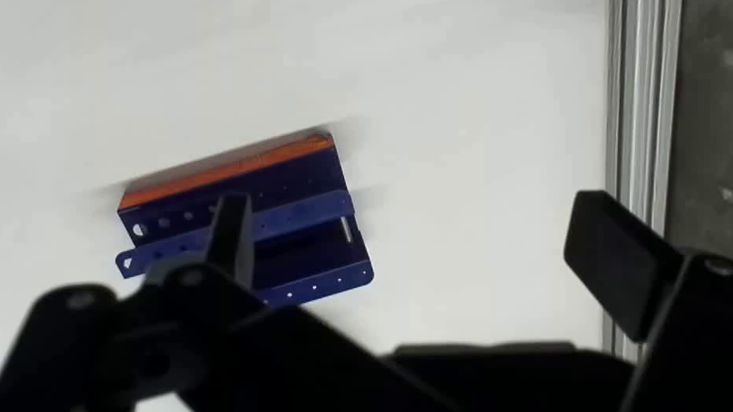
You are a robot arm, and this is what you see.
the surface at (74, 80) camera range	45.8cm
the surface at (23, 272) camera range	51.9cm
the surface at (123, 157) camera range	48.9cm
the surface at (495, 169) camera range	54.1cm
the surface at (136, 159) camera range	49.2cm
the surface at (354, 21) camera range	47.1cm
